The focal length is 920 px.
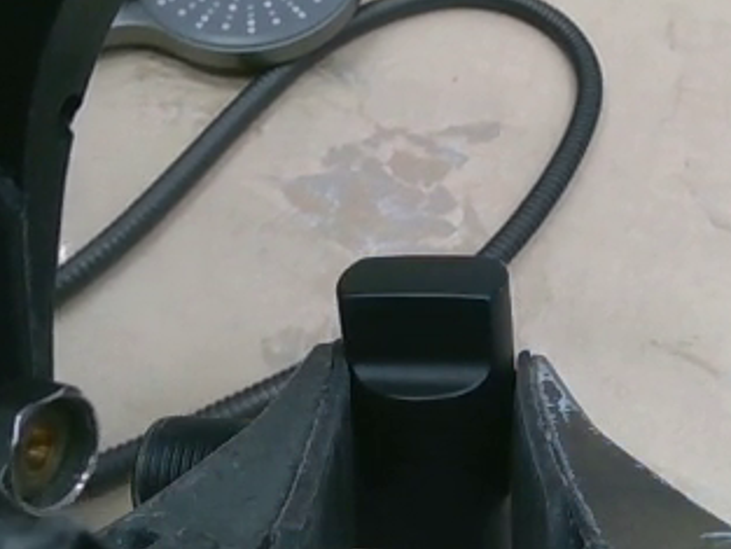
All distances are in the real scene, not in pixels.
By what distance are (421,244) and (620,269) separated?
0.094 m

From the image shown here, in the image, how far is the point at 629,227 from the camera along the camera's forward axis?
17.13 inches

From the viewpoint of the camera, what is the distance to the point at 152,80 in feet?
1.518

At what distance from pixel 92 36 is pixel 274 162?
271 millimetres

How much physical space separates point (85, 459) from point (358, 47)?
0.348 m

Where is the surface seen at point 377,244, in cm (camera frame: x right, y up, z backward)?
(0.6, 1.4, -42.2)

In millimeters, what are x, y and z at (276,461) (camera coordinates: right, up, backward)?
(-9, -20, -98)

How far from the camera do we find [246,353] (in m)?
0.389

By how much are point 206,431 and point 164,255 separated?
265 mm

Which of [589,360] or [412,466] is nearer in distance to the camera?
[412,466]

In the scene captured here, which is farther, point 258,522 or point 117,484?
point 117,484

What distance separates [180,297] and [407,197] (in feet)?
0.376

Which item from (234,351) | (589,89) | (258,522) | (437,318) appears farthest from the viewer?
(589,89)

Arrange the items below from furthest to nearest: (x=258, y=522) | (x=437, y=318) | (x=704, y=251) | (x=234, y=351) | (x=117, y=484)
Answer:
(x=704, y=251) > (x=234, y=351) > (x=117, y=484) > (x=437, y=318) > (x=258, y=522)

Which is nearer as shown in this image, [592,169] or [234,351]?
[234,351]

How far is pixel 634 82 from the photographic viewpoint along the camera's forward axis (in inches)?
19.09

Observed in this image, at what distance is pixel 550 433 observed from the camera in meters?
0.105

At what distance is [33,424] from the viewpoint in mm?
165

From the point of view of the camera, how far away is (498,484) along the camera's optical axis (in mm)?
143

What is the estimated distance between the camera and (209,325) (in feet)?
1.296

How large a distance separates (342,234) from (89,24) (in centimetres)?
26.0

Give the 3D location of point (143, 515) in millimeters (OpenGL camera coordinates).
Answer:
(-20, -22, -86)

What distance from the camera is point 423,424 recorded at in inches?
5.21
